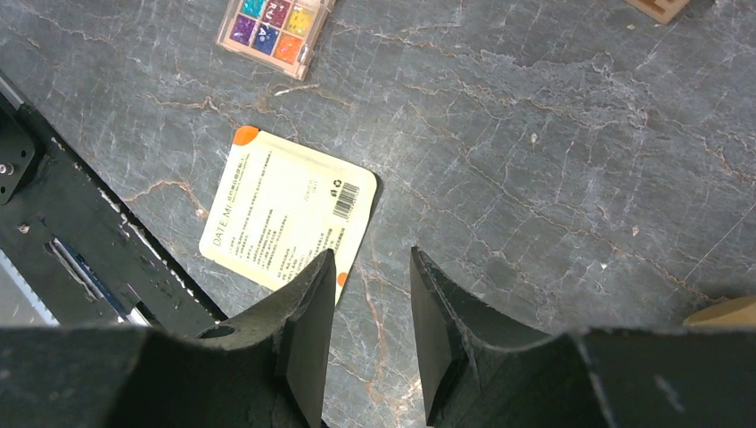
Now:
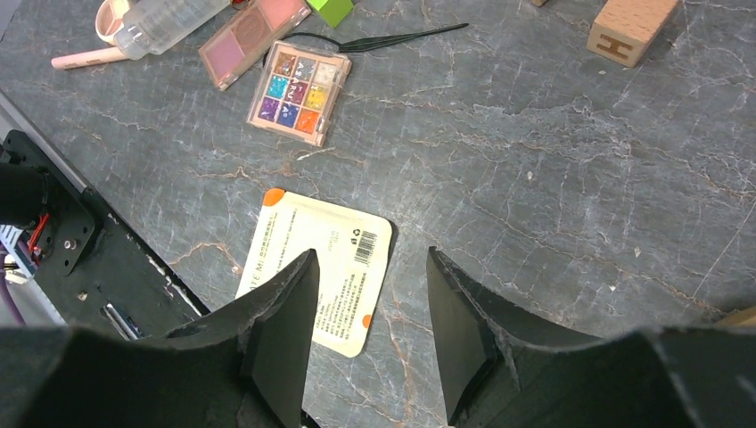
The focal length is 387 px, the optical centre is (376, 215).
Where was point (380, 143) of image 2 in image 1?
[370, 84]
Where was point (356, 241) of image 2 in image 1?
[336, 193]
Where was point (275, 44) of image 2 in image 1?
out of view
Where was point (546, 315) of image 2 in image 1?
[531, 288]
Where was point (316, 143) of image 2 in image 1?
[298, 75]
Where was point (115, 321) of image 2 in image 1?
[63, 258]
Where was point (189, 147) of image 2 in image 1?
[148, 68]
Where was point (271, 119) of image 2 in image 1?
[245, 42]
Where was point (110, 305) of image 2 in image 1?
[56, 240]
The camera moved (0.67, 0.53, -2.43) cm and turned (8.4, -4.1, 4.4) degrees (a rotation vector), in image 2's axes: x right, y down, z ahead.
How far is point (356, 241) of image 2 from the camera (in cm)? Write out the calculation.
Match in image 1: (336, 193)
Lens distortion: small
Without the rotation = (336, 193) rotated by (-8.4, 4.1, -4.4) degrees = (364, 252)
Parallax in y = 252 - 241 = 11 px
Pixels from centre = 252 - 215 = 37 px
Depth = (focal length * move down - pixels from centre * move ahead) / parallax = (387 * 0.53 - 37 * (-2.43)) / 11 = (205.11 - (-89.91)) / 11 = 295.02 / 11 = 26.8 cm
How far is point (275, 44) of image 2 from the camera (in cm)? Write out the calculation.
Match in image 1: out of view, so can't triangulate
Depth by eye: about 31.0 cm
